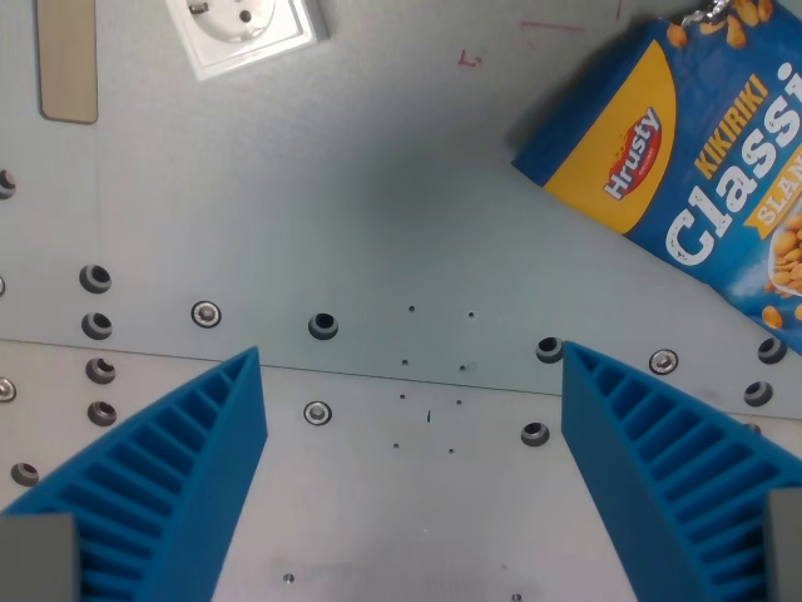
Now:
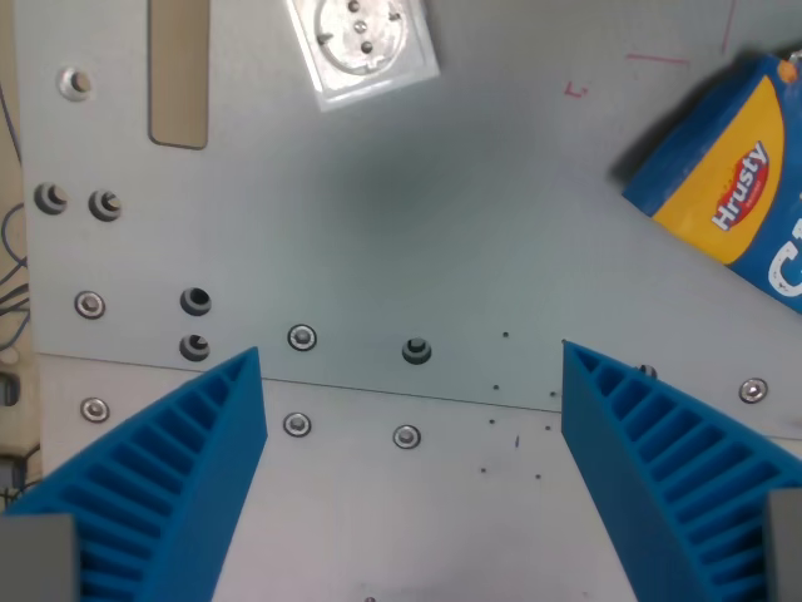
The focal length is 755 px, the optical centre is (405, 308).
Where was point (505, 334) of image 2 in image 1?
[411, 308]
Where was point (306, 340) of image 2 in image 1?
[210, 317]
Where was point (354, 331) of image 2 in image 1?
[259, 307]
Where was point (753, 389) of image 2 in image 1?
[664, 360]
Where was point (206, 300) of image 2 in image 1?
[107, 278]
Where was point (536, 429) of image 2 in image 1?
[448, 404]
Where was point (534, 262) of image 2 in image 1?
[437, 235]
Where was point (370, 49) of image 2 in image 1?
[249, 18]
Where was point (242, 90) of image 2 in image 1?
[129, 61]
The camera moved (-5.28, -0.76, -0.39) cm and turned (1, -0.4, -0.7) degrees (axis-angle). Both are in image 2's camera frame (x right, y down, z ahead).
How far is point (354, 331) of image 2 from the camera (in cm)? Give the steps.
Match in image 1: (259, 307)
Lens distortion: small
Without the rotation = (259, 307) rotated by (-1, 0.4, 0.7) degrees = (264, 318)
Disparity in x = 264 − 354 = -90 px
Pixels from centre = 264 − 405 = -141 px
Depth = (focal length × move right − pixels from centre × move ahead) ÷ disparity = (755 × (-5.28) − (-141) × (-0.39)) ÷ (-90) = (-3986.4 − 54.99) ÷ (-90) = -4041.39 ÷ (-90) = 44.9 cm
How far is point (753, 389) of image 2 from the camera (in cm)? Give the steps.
Match in image 1: (664, 360)
Lens distortion: small
Without the rotation = (664, 360) rotated by (-1, 0.4, 0.7) degrees = (670, 377)
Disparity in x = 670 − 753 = -83 px
Pixels from centre = 670 − 405 = 265 px
Depth = (focal length × move right − pixels from centre × move ahead) ÷ disparity = (755 × (-5.28) − 265 × (-0.39)) ÷ (-83) = (-3986.4 − (-103.35)) ÷ (-83) = -3883.05 ÷ (-83) = 46.8 cm
